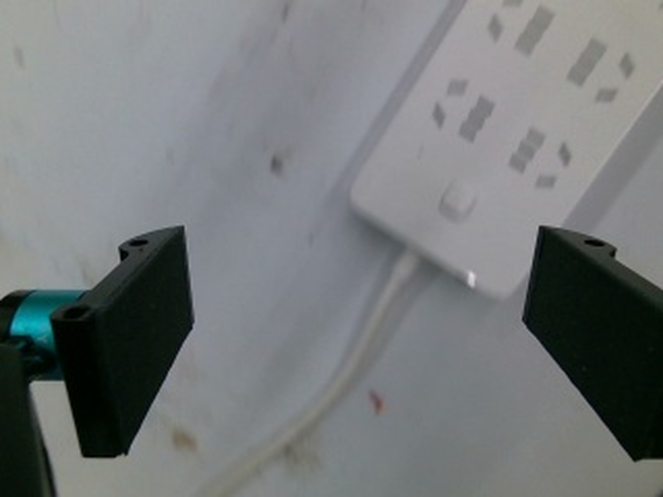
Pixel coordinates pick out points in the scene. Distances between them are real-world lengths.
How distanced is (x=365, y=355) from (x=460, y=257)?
0.07 meters

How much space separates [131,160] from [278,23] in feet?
0.35

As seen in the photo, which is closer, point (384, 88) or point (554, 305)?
point (554, 305)

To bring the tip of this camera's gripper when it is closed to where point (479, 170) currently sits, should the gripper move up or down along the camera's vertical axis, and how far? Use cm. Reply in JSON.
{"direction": "up", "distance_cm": 4.1}

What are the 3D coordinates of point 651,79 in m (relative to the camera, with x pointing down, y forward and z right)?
(-0.069, 0.187, 0.131)

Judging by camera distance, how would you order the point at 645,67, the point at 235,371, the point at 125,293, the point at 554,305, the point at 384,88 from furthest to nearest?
1. the point at 235,371
2. the point at 384,88
3. the point at 645,67
4. the point at 554,305
5. the point at 125,293

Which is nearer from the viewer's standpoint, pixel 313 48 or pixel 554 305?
pixel 554 305

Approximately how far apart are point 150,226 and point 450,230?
0.518 feet

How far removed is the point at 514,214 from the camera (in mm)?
197

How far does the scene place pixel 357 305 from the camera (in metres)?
0.24

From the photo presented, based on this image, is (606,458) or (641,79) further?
(606,458)

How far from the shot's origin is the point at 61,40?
0.777ft

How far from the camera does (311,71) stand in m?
0.23

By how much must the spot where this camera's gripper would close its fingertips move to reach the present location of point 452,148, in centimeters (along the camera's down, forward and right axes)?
(-5.1, 8.2, 4.6)

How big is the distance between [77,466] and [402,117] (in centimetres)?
27.2

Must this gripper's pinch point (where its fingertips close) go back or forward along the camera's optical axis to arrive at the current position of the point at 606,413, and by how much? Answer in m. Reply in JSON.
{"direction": "back", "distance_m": 0.031}

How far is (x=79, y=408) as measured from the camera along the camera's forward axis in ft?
0.23

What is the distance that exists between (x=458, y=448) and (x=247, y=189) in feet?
0.58

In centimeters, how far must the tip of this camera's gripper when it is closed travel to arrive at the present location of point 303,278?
12.6

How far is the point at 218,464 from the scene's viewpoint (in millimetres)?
255

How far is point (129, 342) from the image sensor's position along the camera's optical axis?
0.257 ft

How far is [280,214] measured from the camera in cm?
23.5

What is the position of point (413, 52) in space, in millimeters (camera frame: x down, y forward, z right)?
(-96, 220, 40)

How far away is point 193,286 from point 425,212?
0.428ft

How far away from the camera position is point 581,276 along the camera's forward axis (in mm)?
91

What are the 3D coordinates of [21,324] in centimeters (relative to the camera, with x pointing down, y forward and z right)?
(1.3, 7.6, -5.4)

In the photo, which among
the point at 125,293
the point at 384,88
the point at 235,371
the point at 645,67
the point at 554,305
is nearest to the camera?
the point at 125,293
